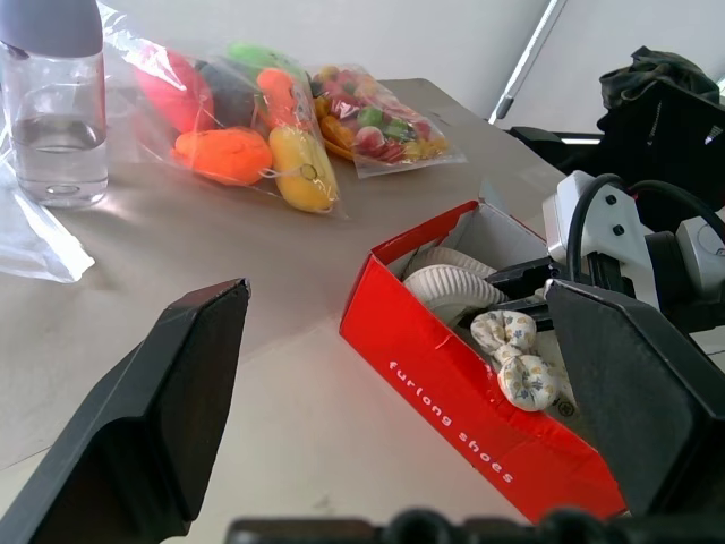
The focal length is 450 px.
(1) am i right that pixel [133, 504] is further from camera than pixel [245, 224]
Return a boolean.
Solution: False
(2) Of the two, pixel [500, 382] and pixel [274, 188], which is closest to the camera?
Solution: pixel [500, 382]
(3) Find the distance between pixel [500, 382] and pixel [436, 262]. Answer in metres. Just the number.
Solution: 0.107
(4) distance pixel [179, 162] and pixel [133, 504]
Answer in metres. Just the number.
Solution: 0.321
(5) Give me the range from the camera to pixel [179, 162]. Answer in metres. Just the number.
Solution: 0.341
(6) Which is closer to where the photo was taken from, pixel [436, 262] or pixel [535, 66]?
Solution: pixel [436, 262]
(7) How long would a straight line from pixel [274, 188] to pixel [535, 66] be in metres? Just the number.
Solution: 1.095
